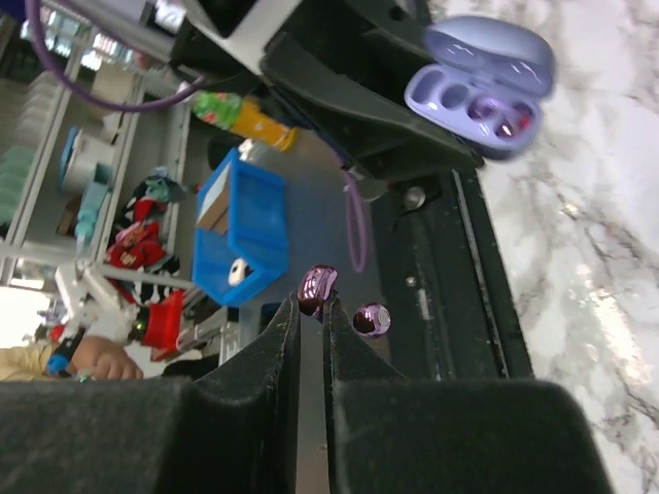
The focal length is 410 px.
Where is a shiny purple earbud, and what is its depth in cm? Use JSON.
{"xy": [372, 321], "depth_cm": 13.8}
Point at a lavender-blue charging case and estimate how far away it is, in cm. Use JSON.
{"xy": [488, 57], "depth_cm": 16.6}
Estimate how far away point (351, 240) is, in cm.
56.9
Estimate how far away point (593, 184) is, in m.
0.335
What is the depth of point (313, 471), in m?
0.066
